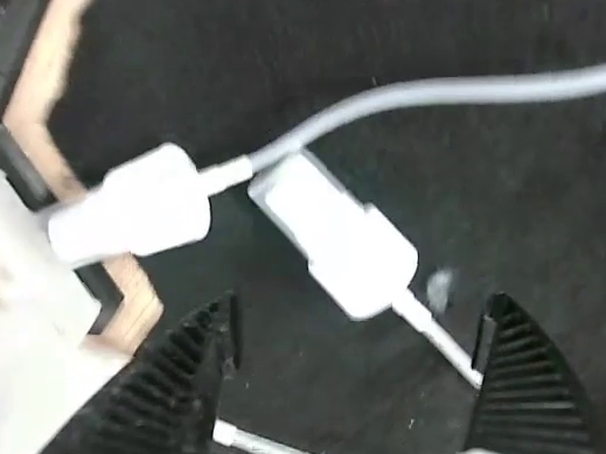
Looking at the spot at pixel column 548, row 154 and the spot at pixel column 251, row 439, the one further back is the spot at pixel column 251, row 439.
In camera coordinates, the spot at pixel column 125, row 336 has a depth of 162 millimetres.
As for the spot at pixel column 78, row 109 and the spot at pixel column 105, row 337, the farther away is the spot at pixel column 105, row 337.
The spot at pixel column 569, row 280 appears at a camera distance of 151 millimetres.
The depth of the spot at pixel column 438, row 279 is 151 millimetres.
